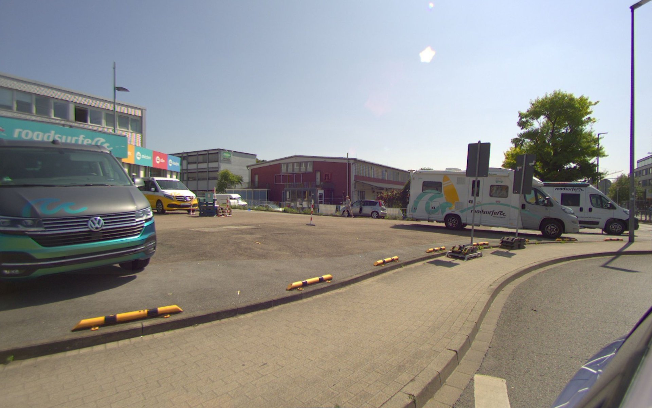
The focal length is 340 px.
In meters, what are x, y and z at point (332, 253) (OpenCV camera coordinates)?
(0.24, 1.15, 7.60)

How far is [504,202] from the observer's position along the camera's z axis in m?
14.4

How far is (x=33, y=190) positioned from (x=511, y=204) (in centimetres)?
1540

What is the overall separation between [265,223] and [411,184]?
8303mm

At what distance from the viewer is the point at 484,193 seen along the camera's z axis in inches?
583

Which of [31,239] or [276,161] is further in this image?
[276,161]

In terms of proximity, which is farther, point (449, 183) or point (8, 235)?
point (449, 183)

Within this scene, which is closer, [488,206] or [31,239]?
[31,239]

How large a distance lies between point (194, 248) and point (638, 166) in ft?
54.6

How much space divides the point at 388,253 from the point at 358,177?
43337mm

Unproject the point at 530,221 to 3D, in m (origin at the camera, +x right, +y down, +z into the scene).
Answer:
(8.66, 0.83, 13.96)

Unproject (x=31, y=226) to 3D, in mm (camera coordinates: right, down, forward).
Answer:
(-3411, 296, 3966)

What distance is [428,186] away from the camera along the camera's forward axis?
17.6 m

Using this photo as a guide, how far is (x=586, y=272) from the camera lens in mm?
7713

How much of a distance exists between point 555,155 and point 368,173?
81.7 ft

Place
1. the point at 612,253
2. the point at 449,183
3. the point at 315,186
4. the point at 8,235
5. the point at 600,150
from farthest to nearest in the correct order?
the point at 315,186, the point at 600,150, the point at 449,183, the point at 612,253, the point at 8,235

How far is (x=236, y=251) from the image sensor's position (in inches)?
272

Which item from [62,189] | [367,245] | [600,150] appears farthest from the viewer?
[600,150]

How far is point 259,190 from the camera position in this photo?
55.2 m

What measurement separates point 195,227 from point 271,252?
12.5ft

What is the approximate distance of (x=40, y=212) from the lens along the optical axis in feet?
13.0

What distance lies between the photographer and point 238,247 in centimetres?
731

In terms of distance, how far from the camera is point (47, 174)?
6816mm
